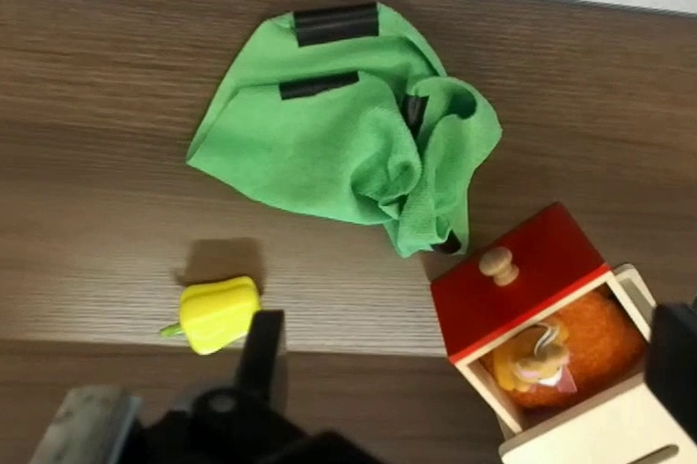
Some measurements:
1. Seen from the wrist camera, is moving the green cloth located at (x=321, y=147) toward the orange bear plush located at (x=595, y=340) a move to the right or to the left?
Right.
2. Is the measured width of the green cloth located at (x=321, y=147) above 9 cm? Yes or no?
Yes.
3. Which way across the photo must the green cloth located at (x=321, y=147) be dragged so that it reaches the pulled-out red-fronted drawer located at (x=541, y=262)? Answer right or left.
Right.
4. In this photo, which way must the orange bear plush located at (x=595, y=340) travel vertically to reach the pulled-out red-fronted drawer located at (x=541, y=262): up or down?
Up.
